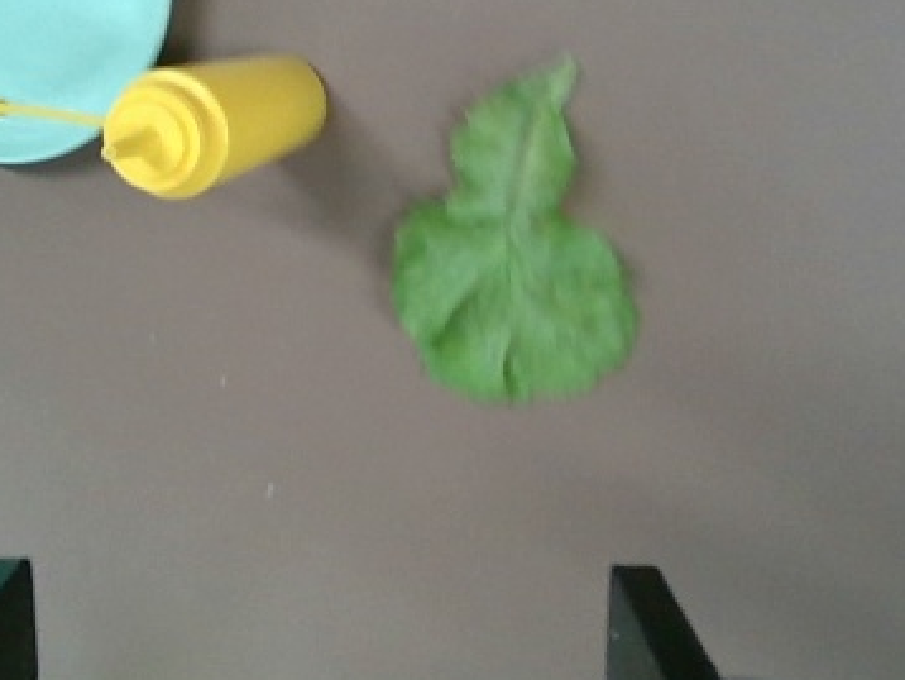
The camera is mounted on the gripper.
Which side of the green lettuce leaf at pixel <516, 309> is the inner side, facing the yellow plastic squeeze bottle at pixel <195, 125>, in the image, left or right?

Left

If a robot asked for the leftmost of the green lettuce leaf at pixel <516, 309> and the yellow plastic squeeze bottle at pixel <195, 125> picked the green lettuce leaf at pixel <516, 309>, did it make a mistake?

Yes

Sorting the green lettuce leaf at pixel <516, 309> and the yellow plastic squeeze bottle at pixel <195, 125> by pixel row counted from the top, smallest first, which ends up first in the list: the green lettuce leaf at pixel <516, 309> or the yellow plastic squeeze bottle at pixel <195, 125>?

The yellow plastic squeeze bottle

